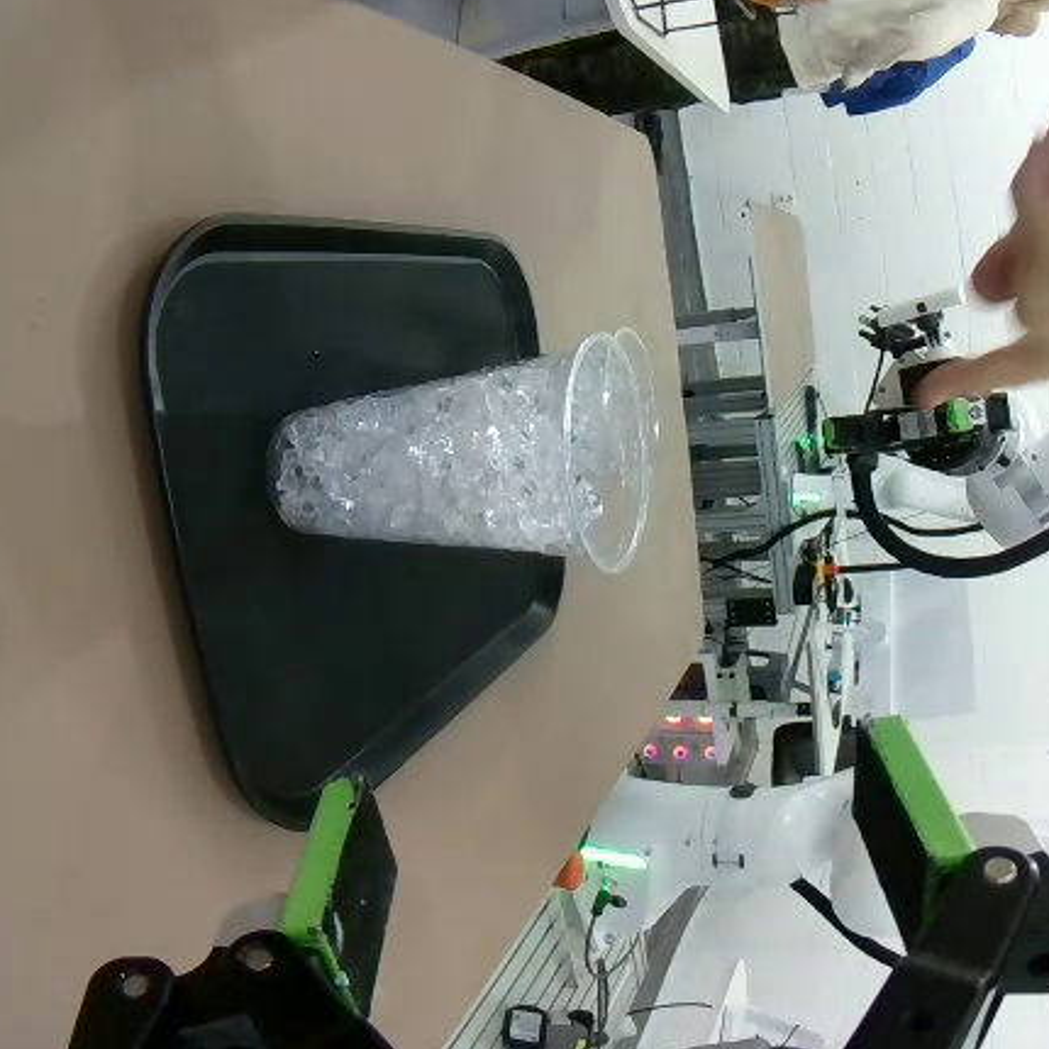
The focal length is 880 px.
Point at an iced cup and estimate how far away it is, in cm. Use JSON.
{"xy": [464, 469], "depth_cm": 31.5}
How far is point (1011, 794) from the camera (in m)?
3.981
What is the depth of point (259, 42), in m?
0.342
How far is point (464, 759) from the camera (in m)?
0.515
